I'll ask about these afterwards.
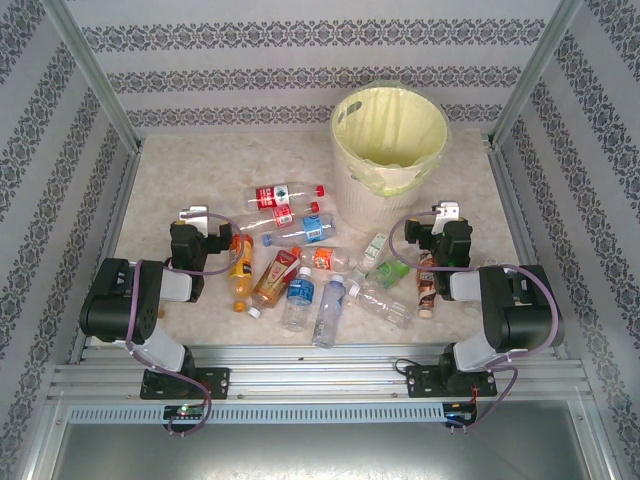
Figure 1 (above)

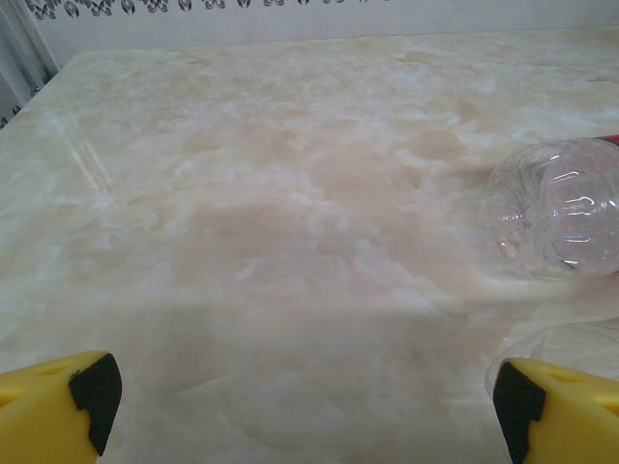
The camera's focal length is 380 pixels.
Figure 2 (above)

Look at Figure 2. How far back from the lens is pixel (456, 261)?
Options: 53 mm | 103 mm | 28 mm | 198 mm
198 mm
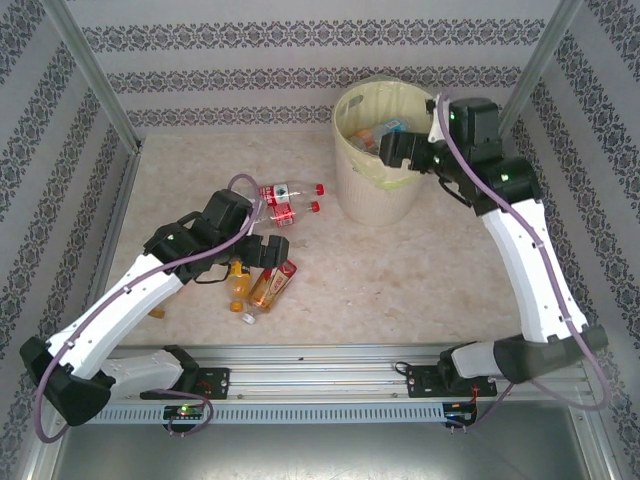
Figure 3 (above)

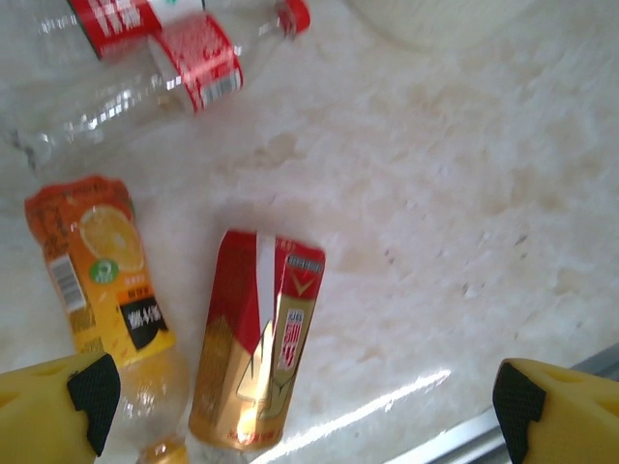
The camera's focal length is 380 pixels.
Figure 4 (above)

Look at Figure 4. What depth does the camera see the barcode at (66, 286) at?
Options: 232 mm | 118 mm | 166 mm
232 mm
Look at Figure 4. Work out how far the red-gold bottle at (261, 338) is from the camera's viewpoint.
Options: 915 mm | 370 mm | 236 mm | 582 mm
236 mm
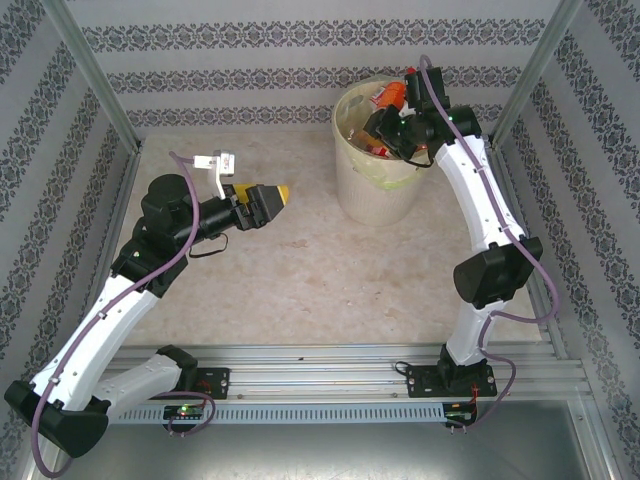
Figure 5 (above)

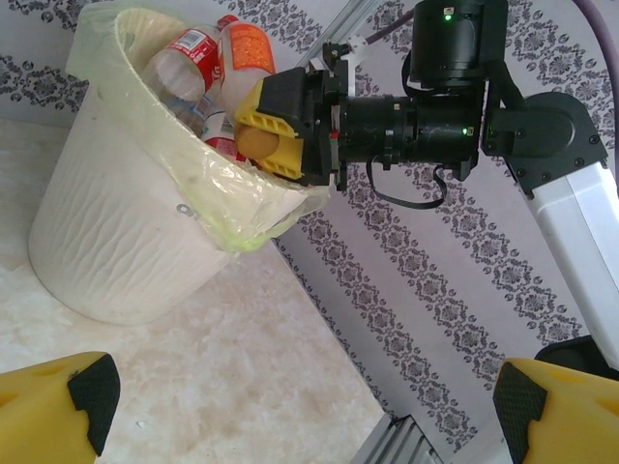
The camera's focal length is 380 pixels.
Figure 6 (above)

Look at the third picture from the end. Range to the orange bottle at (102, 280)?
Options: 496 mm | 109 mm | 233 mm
233 mm
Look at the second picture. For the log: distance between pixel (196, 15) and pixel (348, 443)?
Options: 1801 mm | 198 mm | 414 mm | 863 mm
414 mm
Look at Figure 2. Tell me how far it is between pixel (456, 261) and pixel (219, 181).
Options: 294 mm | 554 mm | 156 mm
156 mm
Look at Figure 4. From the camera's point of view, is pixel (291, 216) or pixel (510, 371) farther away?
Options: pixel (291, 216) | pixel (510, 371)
pixel (291, 216)
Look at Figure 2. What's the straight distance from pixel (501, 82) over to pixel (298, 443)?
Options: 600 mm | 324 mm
324 mm
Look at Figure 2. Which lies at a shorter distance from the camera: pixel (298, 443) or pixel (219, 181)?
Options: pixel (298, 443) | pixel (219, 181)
pixel (298, 443)
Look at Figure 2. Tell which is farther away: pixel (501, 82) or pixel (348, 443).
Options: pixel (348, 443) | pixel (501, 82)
pixel (501, 82)
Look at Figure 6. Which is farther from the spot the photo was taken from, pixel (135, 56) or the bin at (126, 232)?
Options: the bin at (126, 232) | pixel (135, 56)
pixel (135, 56)
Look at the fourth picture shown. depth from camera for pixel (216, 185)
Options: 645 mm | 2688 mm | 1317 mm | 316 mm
316 mm
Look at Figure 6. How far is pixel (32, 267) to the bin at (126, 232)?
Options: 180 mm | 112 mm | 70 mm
180 mm
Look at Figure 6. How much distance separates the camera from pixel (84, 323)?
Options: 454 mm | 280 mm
454 mm
